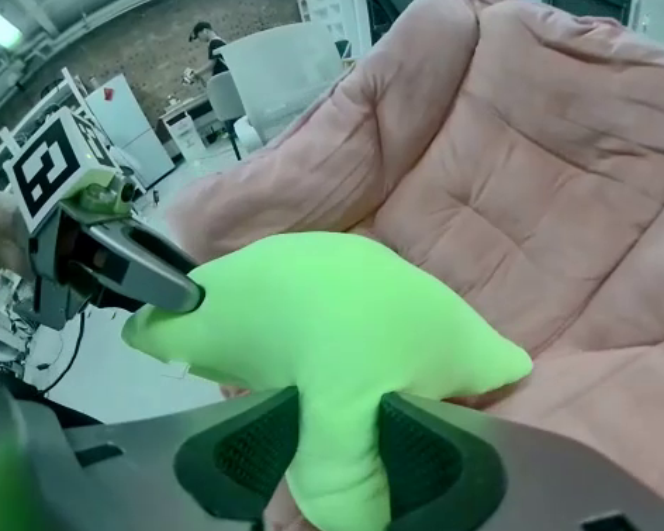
| the spot at (476, 275) depth value | 27.8 cm. |
| the spot at (307, 102) distance from viewpoint | 81.7 cm. |
| the spot at (332, 357) camera depth | 11.6 cm. |
| more distant of the spot at (373, 123) / the spot at (394, 362) | The spot at (373, 123). |
| the spot at (435, 151) observed depth | 32.9 cm. |
| the spot at (480, 269) distance from viewpoint | 27.7 cm. |
